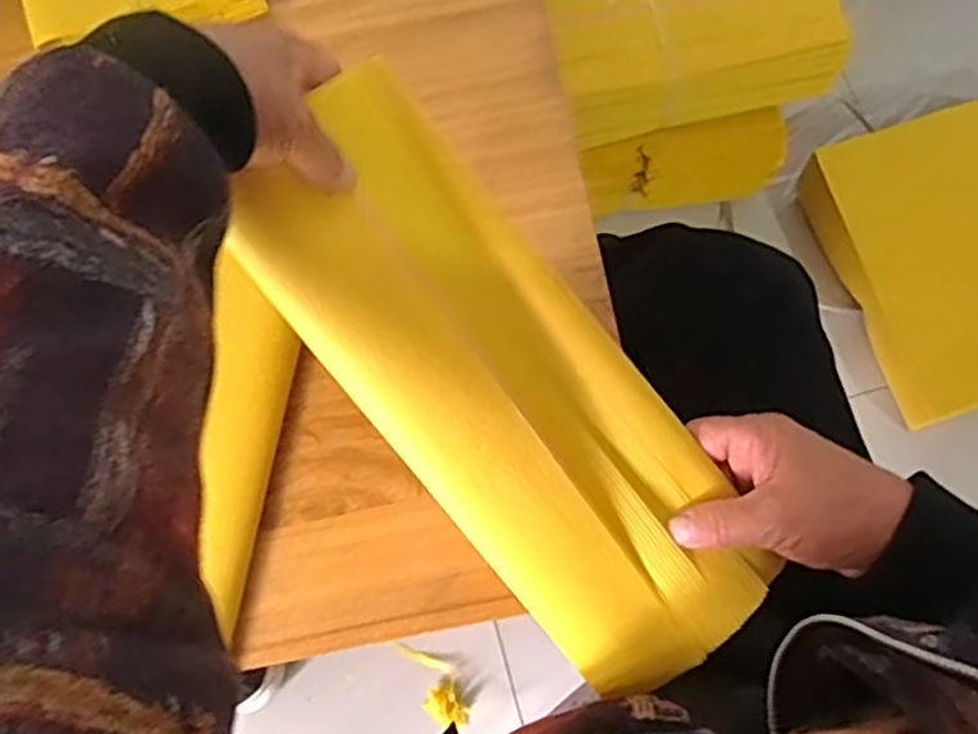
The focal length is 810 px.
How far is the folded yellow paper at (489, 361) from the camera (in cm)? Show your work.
Endpoints: (311, 106), (743, 624)
Actual size ~ 32.0 cm
Size in pixels = sqrt((743 - 311)**2 + (624 - 106)**2) = 674 px
Depth = focal length * actual size / size in pixels = 810 * 32.0 / 674 = 38.5 cm
